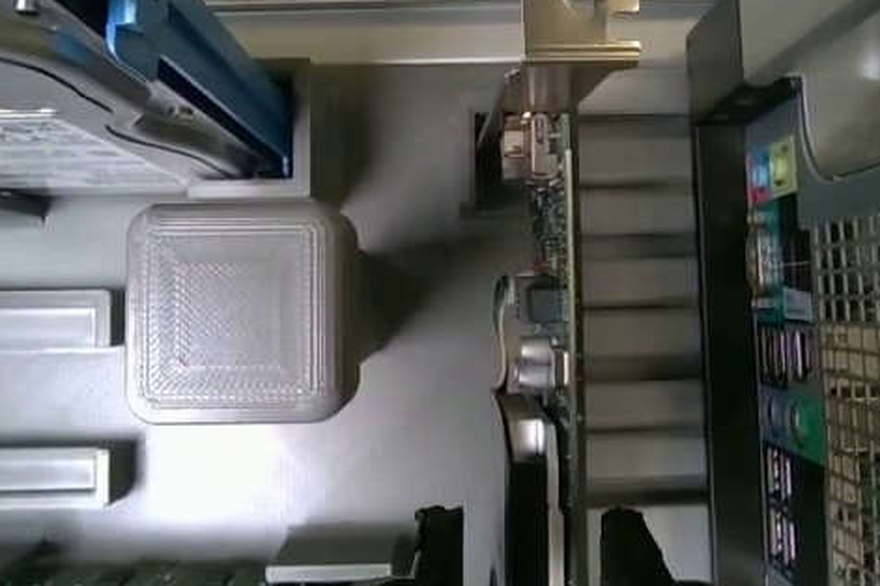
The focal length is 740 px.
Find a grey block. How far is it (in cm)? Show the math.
Position in the image: (241, 314)
Opposite edges: (127, 311), (355, 311)
Size in the image = 355 − 127 = 228 px
Real size ≈ 2.9 cm
Depth = focal length × real size ÷ size in the image = 740 × 2.9 ÷ 228 = 9.4 cm
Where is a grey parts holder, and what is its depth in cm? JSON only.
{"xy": [382, 228], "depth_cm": 23.5}
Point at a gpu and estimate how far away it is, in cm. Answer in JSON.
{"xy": [544, 340], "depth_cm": 16.4}
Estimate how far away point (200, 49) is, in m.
0.137
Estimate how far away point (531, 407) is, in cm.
16.7
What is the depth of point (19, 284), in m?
0.232
